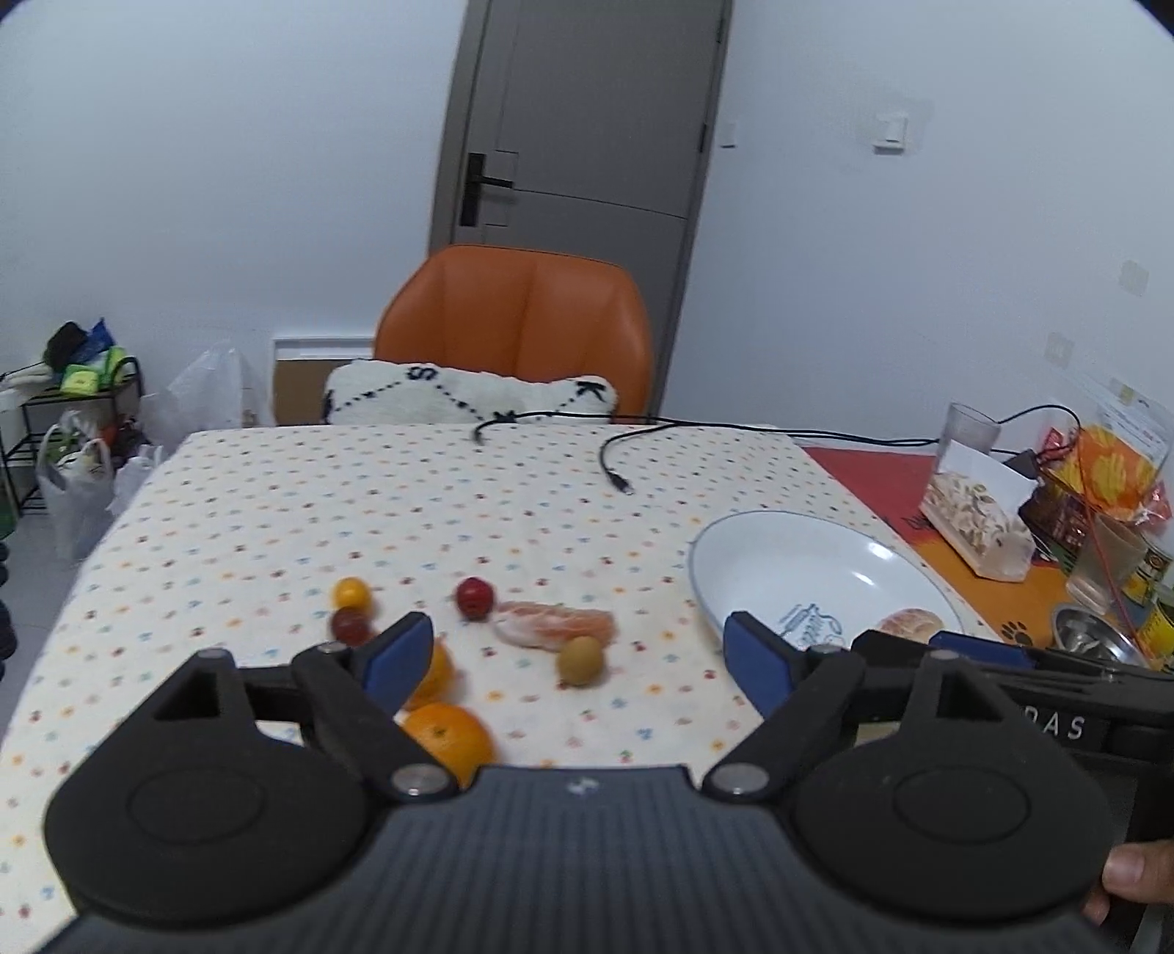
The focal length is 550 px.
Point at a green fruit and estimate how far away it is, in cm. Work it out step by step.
Location: (580, 660)
Opposite edges: (556, 662), (605, 662)
Size in the image = 605 − 556 = 49 px
Real size ≈ 2.6 cm
Distance = focal length × real size / size in the image = 550 × 2.6 / 49 = 29.2 cm
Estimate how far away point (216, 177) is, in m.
1.181
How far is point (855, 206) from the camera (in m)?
1.056
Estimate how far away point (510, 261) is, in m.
0.928
